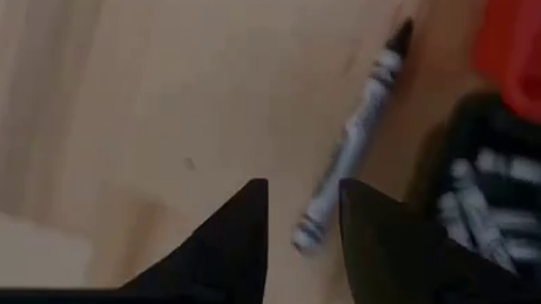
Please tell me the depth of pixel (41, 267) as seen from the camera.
0.177 m
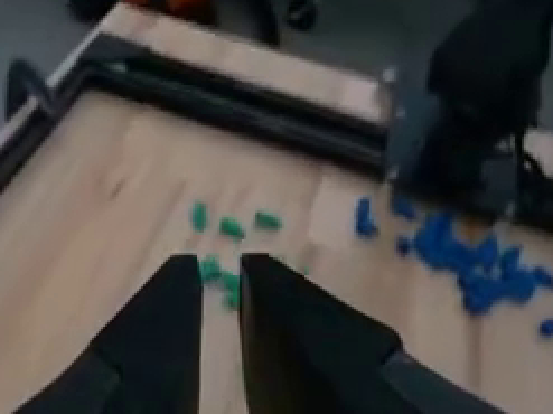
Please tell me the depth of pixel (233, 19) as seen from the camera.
2.657 m
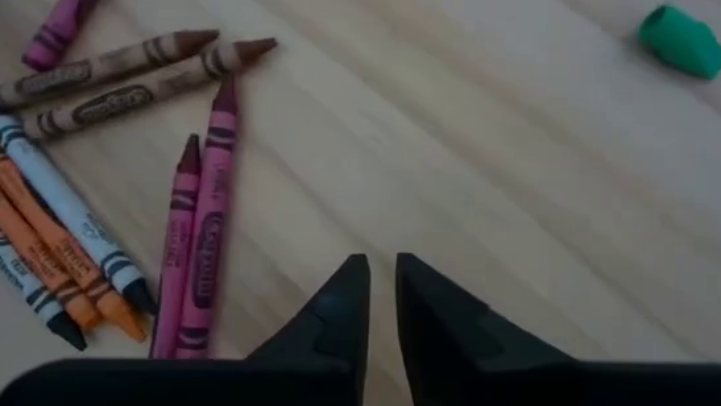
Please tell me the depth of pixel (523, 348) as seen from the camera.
0.062 m
